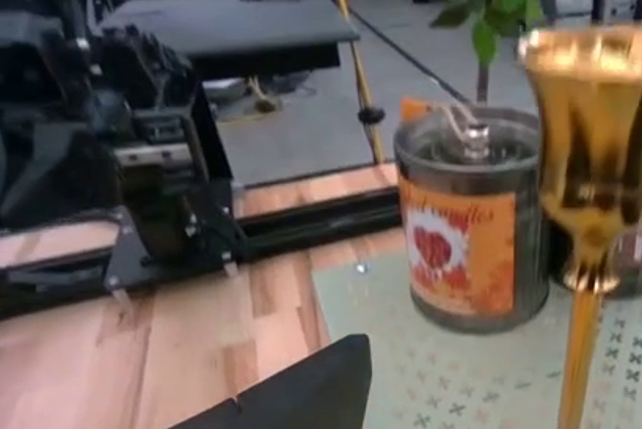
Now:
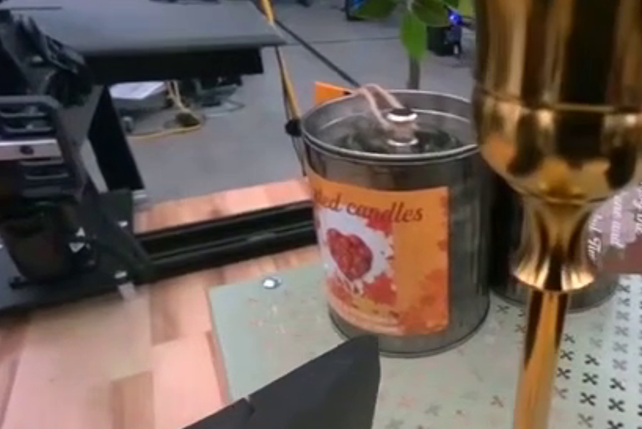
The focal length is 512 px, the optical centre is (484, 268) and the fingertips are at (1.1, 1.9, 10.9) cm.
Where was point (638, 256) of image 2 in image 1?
out of view
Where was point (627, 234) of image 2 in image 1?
out of view
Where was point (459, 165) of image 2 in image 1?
[525, 176]
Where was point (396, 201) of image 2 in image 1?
[472, 205]
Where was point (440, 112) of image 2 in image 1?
[509, 122]
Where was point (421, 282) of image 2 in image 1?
[491, 272]
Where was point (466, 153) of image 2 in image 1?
[531, 166]
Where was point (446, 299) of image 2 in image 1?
[511, 287]
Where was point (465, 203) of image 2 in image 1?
[530, 205]
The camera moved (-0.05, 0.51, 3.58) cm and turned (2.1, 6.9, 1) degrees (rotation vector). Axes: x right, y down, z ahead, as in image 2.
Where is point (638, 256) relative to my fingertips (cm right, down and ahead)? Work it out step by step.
Match in image 1: out of view, so can't triangulate
Estimated depth ≈ 20.5 cm
Right of the camera = (x − centre x) × depth / focal length = (638 − 484) × 20.5 / 512 = 6.2 cm
Down from the camera = (y − centre y) × depth / focal length = (256 − 268) × 20.5 / 512 = -0.5 cm
Offset = (right, down, depth) − fingertips = (6.2, -0.5, 20.5) − (1.1, 1.9, 10.9) = (5.1, -2.4, 9.6) cm
Would closing now pinch that exact spot? no
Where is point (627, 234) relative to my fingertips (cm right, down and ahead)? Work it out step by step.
Match in image 1: out of view, so can't triangulate
Estimated depth ≈ 20.3 cm
Right of the camera = (x − centre x) × depth / focal length = (627 − 484) × 20.3 / 512 = 5.7 cm
Down from the camera = (y − centre y) × depth / focal length = (234 − 268) × 20.3 / 512 = -1.3 cm
Offset = (right, down, depth) − fingertips = (5.7, -1.3, 20.3) − (1.1, 1.9, 10.9) = (4.6, -3.2, 9.4) cm
Would closing now pinch that exact spot? no
